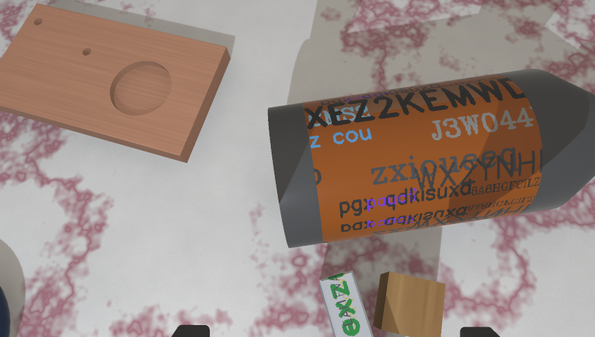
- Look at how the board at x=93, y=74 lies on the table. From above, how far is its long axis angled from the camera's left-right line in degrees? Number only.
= 17
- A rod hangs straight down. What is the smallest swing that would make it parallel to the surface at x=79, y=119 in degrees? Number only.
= 90
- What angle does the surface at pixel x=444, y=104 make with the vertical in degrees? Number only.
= 74
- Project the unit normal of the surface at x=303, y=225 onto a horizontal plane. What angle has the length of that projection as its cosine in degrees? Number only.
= 34
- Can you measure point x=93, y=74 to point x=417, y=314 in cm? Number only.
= 21.7
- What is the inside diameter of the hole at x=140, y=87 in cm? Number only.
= 3.6
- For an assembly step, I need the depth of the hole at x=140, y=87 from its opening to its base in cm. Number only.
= 0.5
